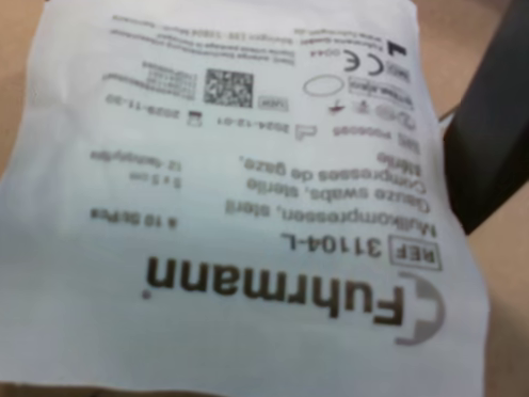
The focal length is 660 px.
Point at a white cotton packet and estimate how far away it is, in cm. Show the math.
Position in the image: (217, 218)
Endpoints: (11, 161), (452, 215)
Size in pixels = sqrt((452 - 11)^2 + (215 - 161)^2) = 444 px
Actual size ≈ 6.8 cm
Depth = focal length * actual size / size in pixels = 660 * 6.8 / 444 = 10.1 cm
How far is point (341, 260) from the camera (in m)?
0.093
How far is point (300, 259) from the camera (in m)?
0.092
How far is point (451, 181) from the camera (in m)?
0.109
